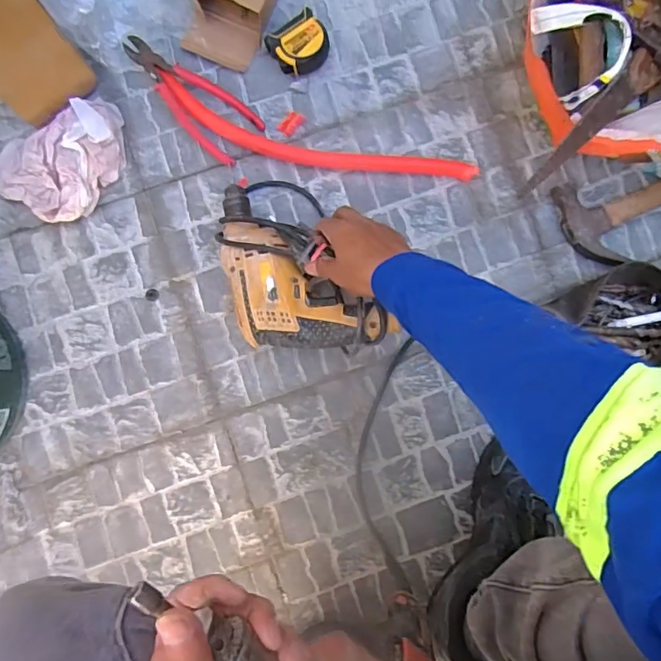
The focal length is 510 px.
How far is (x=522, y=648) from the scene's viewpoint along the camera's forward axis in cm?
45.2

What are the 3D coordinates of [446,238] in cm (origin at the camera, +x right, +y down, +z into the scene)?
(14.8, -11.7, 64.9)

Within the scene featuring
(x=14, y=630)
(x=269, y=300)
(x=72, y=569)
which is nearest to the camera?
(x=14, y=630)

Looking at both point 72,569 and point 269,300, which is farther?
point 72,569

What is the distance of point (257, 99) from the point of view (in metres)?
0.65

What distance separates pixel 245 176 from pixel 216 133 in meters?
0.07

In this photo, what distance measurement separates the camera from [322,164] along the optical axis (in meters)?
0.66

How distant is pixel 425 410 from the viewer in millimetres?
640

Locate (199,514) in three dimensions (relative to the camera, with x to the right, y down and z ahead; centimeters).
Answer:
(-16.1, 22.6, 63.3)

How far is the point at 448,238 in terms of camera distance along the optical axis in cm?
64.9

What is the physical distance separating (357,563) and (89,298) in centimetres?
46.9

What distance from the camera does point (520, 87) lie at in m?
0.66

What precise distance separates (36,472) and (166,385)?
19.1 cm

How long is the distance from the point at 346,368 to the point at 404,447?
0.398 feet

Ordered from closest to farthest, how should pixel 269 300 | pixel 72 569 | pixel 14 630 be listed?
pixel 14 630, pixel 269 300, pixel 72 569

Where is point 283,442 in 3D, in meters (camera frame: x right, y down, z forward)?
(-0.059, 0.139, 0.639)

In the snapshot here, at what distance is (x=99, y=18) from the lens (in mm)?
649

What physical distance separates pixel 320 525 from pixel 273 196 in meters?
0.42

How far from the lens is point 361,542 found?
0.64 metres

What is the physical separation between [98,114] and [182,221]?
157 millimetres

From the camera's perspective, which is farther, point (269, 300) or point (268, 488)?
point (268, 488)

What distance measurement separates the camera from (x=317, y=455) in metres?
0.64
